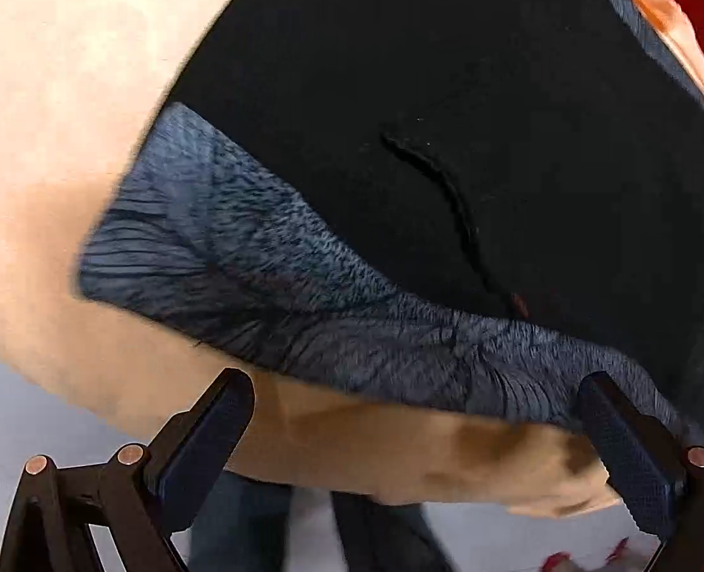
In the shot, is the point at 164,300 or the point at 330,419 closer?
the point at 164,300

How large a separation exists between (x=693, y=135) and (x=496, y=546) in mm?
1134

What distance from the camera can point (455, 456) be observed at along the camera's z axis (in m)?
0.209

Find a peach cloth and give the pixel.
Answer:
(31, 50)

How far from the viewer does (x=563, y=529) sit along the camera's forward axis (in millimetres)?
975

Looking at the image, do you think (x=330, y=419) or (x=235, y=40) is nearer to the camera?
(x=235, y=40)

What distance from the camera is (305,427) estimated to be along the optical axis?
0.166 metres

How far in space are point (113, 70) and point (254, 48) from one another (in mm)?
52

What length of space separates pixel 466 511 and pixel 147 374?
37.82 inches

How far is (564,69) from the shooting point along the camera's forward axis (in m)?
0.149

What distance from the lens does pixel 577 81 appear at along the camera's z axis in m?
0.154

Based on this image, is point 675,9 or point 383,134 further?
point 675,9

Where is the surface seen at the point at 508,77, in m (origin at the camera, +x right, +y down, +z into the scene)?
(0.063, -0.087, 0.136)

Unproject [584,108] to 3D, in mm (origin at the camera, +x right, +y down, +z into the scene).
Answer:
(114, -88, 155)

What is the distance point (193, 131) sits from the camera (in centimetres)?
10.4

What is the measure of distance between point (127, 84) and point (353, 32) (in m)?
0.080

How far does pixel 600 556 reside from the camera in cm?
105.9

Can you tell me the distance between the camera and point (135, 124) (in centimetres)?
10.8
